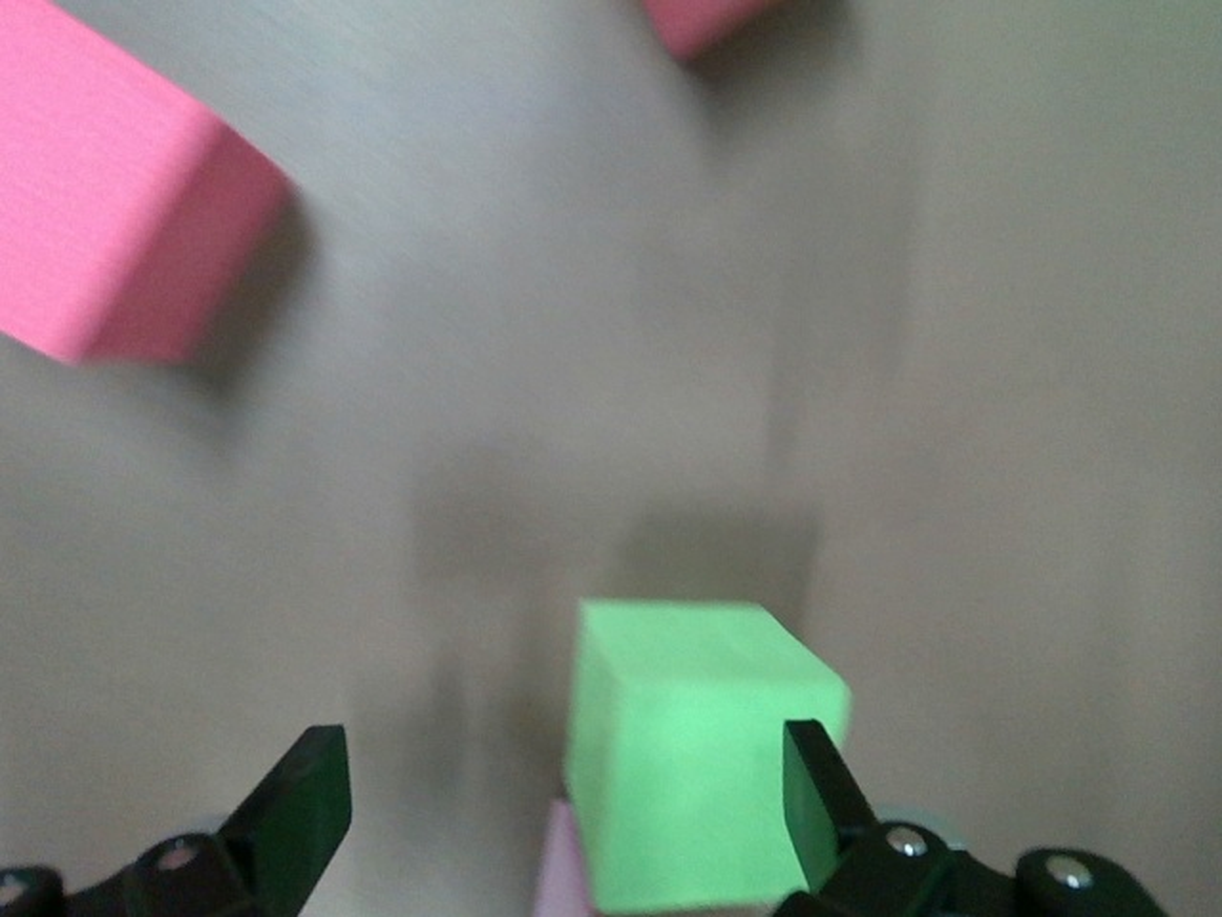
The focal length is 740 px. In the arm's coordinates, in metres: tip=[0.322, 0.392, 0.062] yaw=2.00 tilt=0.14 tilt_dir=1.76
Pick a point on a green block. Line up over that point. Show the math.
Green block: at (699, 734)
Spot straight below the gripper: (550, 624)
Gap right in the picture ≈ 0.029 m
Gap up in the picture ≈ -0.003 m
Picture right, in the arm's axes = (cos(yaw), sin(yaw)) = (cos(2.00), sin(2.00)) = (-0.416, 0.909)
Picture up, in the arm's axes = (-sin(yaw), cos(yaw)) = (-0.909, -0.416)
Move = gap right · picture right + gap up · picture up = 0.029 · (-0.416, 0.909) + (-0.003) · (-0.909, -0.416) = (-0.009, 0.028) m
Target = tip + move = (0.322, 0.392) + (-0.009, 0.028) = (0.313, 0.420) m
Length of the move = √((-0.009)² + 0.028²) = 0.029 m
Lined up to begin with (within 0.02 m)? 0.029 ≥ 0.02, so no
